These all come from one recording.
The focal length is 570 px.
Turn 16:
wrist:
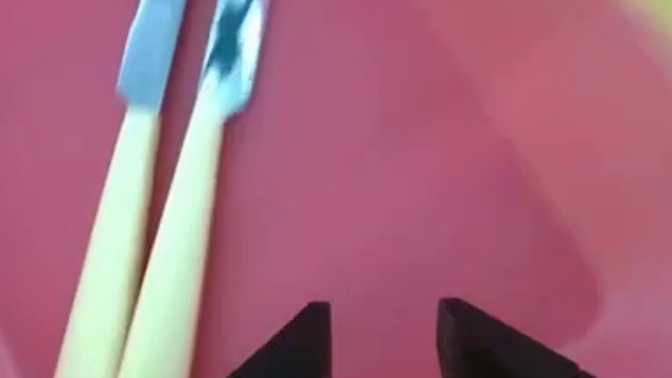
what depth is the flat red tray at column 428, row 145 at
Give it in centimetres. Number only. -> 17.6
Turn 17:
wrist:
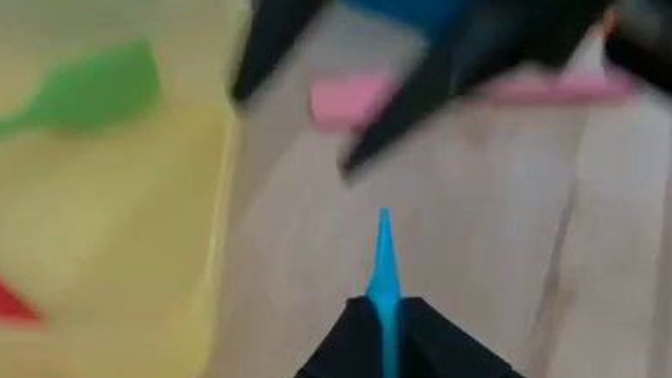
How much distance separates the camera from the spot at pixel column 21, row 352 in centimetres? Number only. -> 21.5
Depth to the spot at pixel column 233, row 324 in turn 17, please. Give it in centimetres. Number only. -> 23.0
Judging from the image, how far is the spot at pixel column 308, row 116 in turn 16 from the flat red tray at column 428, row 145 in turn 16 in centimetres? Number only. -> 3.8
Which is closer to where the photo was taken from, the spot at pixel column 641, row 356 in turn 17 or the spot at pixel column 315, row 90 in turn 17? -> spot at pixel column 641, row 356 in turn 17
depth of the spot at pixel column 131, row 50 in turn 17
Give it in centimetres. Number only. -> 28.0
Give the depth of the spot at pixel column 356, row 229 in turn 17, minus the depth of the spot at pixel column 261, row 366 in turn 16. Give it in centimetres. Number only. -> 19.1
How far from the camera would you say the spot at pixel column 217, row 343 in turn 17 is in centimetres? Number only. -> 22.4
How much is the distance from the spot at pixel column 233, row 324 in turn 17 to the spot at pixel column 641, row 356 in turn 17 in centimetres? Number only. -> 17.0
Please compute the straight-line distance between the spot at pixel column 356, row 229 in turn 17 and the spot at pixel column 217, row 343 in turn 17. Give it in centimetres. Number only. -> 8.3
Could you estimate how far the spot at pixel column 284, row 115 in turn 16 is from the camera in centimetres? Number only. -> 18.0
